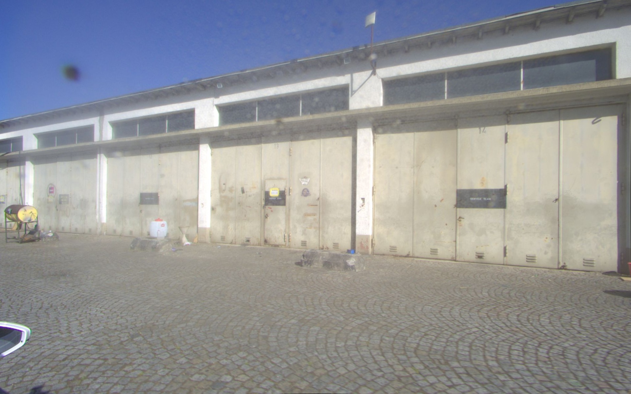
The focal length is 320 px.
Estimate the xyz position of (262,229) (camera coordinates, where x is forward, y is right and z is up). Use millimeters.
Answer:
(10761, -1792, -838)

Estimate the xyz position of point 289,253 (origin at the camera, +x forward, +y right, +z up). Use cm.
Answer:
(966, -79, -146)

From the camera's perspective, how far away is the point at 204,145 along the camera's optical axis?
11.8 metres

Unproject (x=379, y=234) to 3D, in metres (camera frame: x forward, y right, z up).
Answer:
(9.06, 1.78, -0.85)

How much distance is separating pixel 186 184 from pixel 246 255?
15.4 feet

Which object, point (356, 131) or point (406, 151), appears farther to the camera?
point (356, 131)

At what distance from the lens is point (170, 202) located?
41.3ft

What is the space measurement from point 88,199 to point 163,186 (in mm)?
4904

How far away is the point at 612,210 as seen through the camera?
695 centimetres

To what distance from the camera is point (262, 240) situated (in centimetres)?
1075

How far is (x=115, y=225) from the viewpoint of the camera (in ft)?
45.9

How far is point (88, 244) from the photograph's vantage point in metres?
11.1

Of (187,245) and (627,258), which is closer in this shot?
(627,258)

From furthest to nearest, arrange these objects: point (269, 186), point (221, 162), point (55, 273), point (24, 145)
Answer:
point (24, 145), point (221, 162), point (269, 186), point (55, 273)

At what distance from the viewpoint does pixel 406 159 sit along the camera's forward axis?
8810 mm

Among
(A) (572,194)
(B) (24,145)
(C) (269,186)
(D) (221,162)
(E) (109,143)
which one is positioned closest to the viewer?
(A) (572,194)

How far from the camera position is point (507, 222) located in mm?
7764

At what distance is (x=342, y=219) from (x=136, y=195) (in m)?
9.22

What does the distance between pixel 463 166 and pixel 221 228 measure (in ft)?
26.4

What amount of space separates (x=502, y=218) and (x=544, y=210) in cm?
88

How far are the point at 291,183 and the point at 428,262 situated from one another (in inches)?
184

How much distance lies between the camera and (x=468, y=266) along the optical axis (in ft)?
25.9
